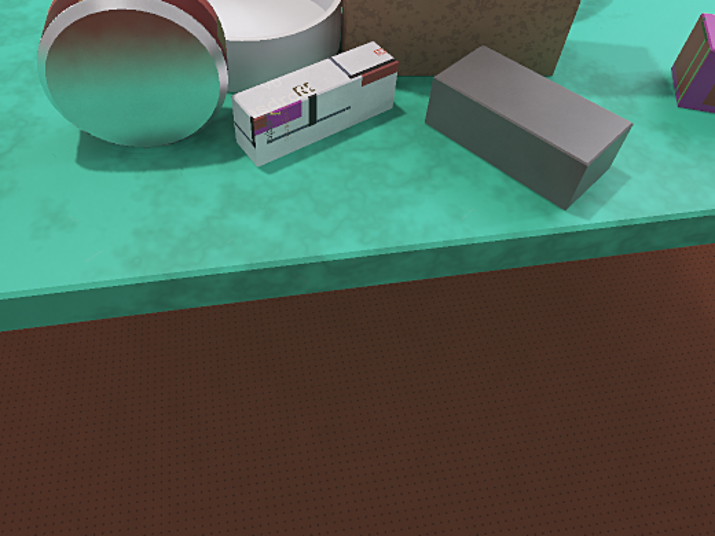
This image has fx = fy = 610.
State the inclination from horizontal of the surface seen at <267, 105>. 1 deg
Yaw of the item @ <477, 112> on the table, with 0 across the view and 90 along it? 44 deg
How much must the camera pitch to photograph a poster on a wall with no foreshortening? 54 deg
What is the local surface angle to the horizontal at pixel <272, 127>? 90 deg
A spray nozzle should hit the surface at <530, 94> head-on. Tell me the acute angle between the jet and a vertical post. 0 deg
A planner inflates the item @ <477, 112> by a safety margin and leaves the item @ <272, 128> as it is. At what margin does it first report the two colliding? 20 mm
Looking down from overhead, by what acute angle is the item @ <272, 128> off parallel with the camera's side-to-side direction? 36 deg
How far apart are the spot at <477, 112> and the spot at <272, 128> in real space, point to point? 100 mm
